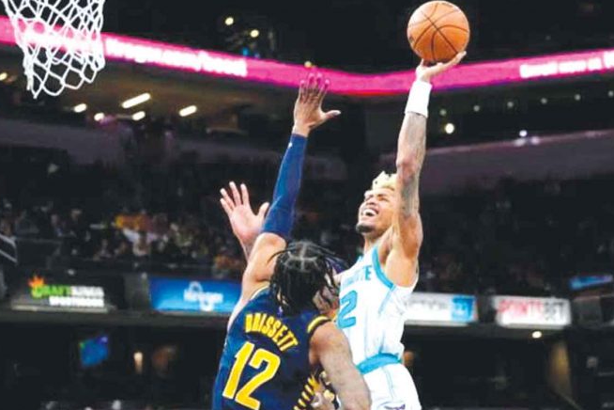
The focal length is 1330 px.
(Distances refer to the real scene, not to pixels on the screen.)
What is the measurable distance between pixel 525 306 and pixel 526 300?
0.10 m

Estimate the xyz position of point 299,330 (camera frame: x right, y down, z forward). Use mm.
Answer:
(-26, 458, 4877)

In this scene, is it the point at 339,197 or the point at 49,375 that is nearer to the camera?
the point at 49,375

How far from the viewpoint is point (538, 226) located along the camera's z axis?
26726 mm

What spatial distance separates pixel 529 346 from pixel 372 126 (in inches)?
220

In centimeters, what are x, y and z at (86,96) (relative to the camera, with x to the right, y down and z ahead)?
(-411, -202, 2492)

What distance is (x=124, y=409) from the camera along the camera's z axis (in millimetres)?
18476

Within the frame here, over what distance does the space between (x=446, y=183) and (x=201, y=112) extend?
5.64 m

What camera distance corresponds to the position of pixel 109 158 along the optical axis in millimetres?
24237

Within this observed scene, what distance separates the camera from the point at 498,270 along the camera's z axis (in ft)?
82.0

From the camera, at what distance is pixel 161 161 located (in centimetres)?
2439

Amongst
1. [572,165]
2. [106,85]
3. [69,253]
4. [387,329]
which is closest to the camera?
[387,329]

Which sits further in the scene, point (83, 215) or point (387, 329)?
point (83, 215)

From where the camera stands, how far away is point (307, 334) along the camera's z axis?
4.86m

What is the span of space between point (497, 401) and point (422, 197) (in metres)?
5.24

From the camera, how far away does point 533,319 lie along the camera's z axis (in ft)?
77.8

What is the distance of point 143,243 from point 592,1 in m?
12.3

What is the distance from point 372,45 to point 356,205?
150 inches

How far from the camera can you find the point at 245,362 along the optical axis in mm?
4948

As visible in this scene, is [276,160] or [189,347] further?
[276,160]

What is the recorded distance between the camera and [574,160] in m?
28.7

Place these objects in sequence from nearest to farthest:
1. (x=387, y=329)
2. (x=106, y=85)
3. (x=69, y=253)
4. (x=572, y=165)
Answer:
(x=387, y=329)
(x=69, y=253)
(x=106, y=85)
(x=572, y=165)

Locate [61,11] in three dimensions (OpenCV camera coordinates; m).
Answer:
(-2.29, -1.80, 12.46)
